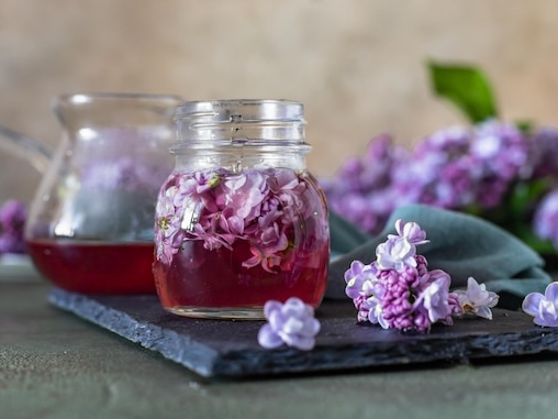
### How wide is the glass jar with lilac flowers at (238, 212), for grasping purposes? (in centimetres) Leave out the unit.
7.5

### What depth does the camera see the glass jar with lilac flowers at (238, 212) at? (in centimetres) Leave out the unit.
65.8

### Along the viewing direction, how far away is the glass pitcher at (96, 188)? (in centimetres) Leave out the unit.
79.4

